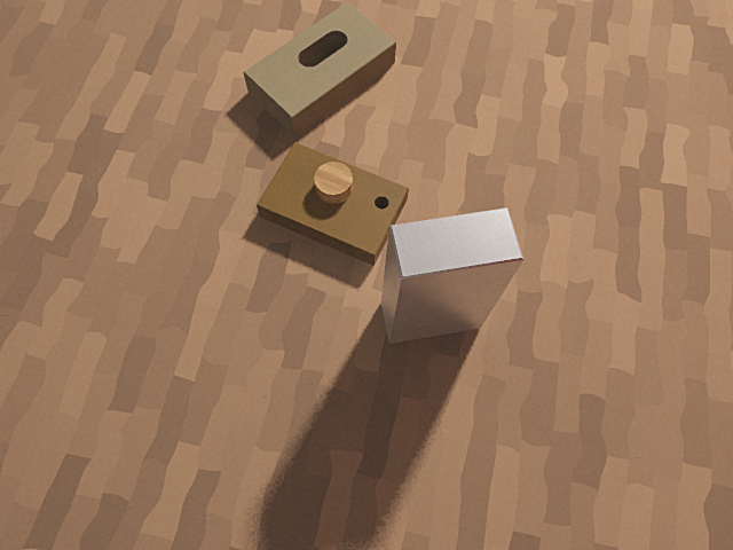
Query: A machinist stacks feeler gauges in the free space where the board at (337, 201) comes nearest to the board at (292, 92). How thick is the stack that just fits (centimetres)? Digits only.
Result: 1.3
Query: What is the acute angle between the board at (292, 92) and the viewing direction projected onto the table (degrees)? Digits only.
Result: 45
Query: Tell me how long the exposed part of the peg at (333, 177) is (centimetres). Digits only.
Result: 1.0
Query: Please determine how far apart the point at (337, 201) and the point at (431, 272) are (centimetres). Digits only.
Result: 11.2
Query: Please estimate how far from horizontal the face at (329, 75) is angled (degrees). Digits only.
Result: 0
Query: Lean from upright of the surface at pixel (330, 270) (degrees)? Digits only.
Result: 90
